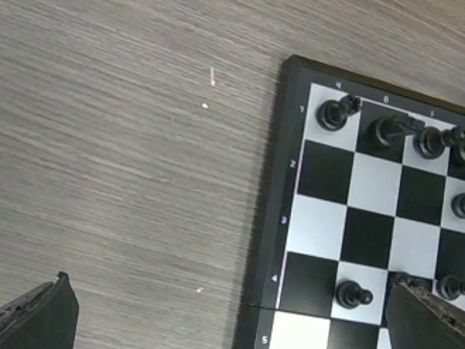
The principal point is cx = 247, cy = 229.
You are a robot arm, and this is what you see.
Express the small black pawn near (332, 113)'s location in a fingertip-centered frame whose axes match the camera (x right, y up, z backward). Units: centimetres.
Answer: [5.1, 8.2, -15.8]
